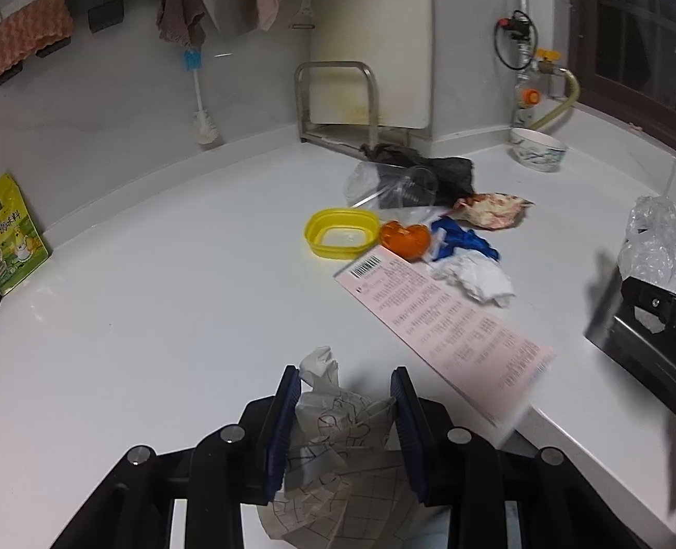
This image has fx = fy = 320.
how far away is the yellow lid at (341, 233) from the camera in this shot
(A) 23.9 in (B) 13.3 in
(B) 13.3 in
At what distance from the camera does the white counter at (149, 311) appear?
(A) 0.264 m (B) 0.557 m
(A) 0.264 m
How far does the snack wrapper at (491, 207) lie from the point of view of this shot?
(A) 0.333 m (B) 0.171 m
(A) 0.333 m
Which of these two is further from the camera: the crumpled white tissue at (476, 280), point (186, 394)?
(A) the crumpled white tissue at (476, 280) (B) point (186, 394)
(A) the crumpled white tissue at (476, 280)
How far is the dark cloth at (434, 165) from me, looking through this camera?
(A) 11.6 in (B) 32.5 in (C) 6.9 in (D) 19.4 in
(A) 11.6 in
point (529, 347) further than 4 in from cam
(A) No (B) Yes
(B) Yes
